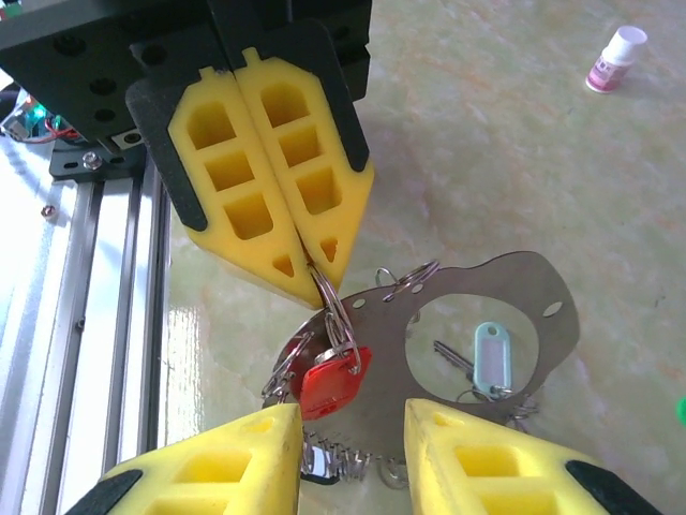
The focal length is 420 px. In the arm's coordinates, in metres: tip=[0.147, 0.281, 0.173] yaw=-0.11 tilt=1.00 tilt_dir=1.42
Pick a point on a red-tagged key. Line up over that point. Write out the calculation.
Red-tagged key: pixel (332, 382)
Spot straight below the gripper: (340, 480)
Gap right in the picture: about -0.005 m
Gap up in the picture: about 0.016 m
Picture right, in the arm's axes = (cos(yaw), sin(yaw)) = (cos(-0.11), sin(-0.11)) = (0.994, -0.110)
Picture up, in the arm's axes = (-sin(yaw), cos(yaw)) = (0.110, 0.994)
Move = gap right * picture right + gap up * picture up = -0.005 * (0.994, -0.110) + 0.016 * (0.110, 0.994) = (-0.003, 0.016) m
New position = tip + move = (0.147, 0.281) + (-0.003, 0.016) = (0.144, 0.297) m
Distance to move = sqrt((-0.003)^2 + 0.016^2) = 0.016 m
Lined up before the move (within 0.02 m)? 0.016 < 0.02, so yes
